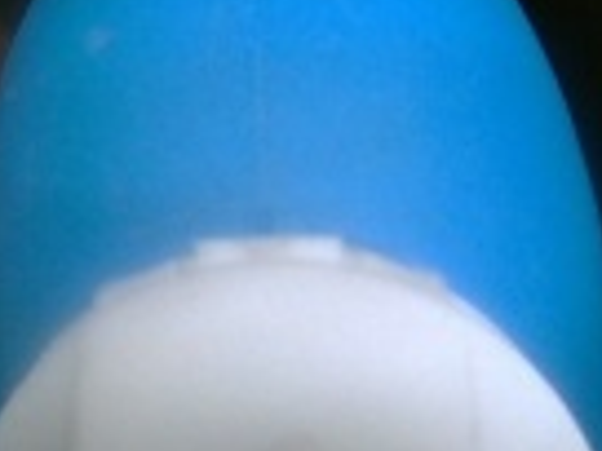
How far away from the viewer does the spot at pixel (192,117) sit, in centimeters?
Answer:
6.8 centimetres.
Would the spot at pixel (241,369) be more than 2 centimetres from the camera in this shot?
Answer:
Yes.
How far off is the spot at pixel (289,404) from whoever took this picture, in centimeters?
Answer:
5.6 centimetres.
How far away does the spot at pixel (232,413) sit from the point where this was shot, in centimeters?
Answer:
5.6 centimetres.
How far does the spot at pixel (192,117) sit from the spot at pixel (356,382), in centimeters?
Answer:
2.3 centimetres.
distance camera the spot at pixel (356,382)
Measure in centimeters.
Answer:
5.7 centimetres.
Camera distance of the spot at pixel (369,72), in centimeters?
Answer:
7.1 centimetres.
